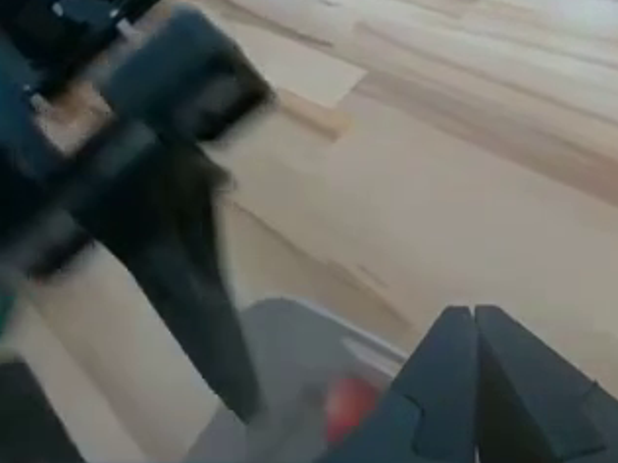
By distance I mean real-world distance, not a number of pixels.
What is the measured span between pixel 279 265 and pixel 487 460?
311mm

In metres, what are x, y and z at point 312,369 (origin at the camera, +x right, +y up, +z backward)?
(0.003, -0.064, -0.298)

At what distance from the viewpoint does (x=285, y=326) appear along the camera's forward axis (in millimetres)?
276

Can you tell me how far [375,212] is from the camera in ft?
1.252

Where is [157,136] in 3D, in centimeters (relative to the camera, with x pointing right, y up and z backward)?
(-4.0, 2.6, -18.2)

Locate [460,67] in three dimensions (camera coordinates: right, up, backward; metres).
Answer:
(0.103, 0.112, -0.421)

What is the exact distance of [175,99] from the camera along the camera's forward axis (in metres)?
0.174

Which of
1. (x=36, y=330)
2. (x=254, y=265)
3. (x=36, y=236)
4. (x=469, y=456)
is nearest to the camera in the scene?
(x=469, y=456)

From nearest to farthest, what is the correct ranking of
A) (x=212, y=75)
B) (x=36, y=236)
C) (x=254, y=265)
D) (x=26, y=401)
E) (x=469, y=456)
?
(x=469, y=456), (x=212, y=75), (x=36, y=236), (x=26, y=401), (x=254, y=265)

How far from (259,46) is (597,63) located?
28.2 cm

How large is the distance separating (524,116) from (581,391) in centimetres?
33.1

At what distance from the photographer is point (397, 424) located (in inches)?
2.55

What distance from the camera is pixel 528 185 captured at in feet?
1.125

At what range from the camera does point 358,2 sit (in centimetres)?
51.8

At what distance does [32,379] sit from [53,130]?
41.2cm

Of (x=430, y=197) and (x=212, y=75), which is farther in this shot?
(x=430, y=197)

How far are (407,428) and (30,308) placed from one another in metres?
0.455

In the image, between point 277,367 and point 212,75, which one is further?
point 277,367

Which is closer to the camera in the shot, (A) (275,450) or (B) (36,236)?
(B) (36,236)

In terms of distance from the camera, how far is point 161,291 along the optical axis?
0.188 m

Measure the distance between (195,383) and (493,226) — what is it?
18.8 cm

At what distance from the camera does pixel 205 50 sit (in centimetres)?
17.1

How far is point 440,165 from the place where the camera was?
0.380 m
